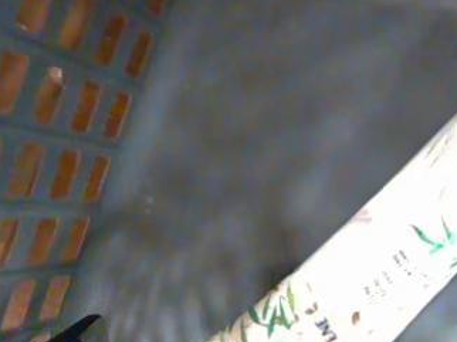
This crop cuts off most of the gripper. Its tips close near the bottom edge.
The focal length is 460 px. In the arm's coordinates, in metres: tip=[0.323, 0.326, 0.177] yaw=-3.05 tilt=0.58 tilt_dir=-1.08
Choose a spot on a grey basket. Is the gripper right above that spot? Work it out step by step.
Grey basket: pixel (10, 47)
Going straight down, the gripper lands at: (353, 269)
Gap right in the image ≈ -0.140 m
Gap up in the image ≈ 0.094 m
Image right, in the arm's axes = (cos(yaw), sin(yaw)) = (cos(-3.05), sin(-3.05)) = (-0.996, -0.091)
Image up, in the arm's axes = (-sin(yaw), cos(yaw)) = (0.091, -0.996)
Move = gap right × image right + gap up × image up = -0.140 × (-0.996, -0.091) + 0.094 × (0.091, -0.996) = (0.148, -0.081) m
Goal = tip + move = (0.323, 0.326) + (0.148, -0.081) = (0.471, 0.245) m
Distance to move = √(0.148² + (-0.081)²) = 0.169 m
Lined up (within 0.02 m)? 0.169 ≥ 0.02, so no
